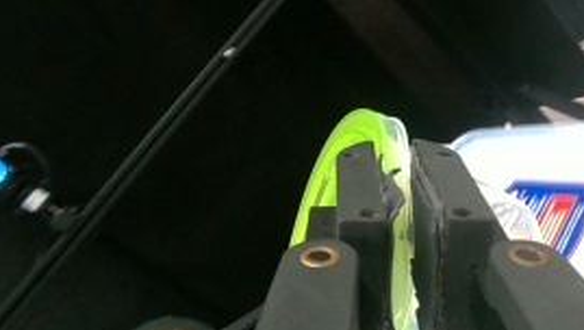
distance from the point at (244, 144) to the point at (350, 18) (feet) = 1.6
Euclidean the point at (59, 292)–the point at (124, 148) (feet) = 1.1
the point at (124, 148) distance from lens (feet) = 3.6
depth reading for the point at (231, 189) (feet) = 4.0
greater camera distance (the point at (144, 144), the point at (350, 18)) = point at (350, 18)
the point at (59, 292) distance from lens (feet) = 3.6
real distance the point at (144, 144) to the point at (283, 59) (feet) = 1.4
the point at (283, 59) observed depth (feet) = 4.2
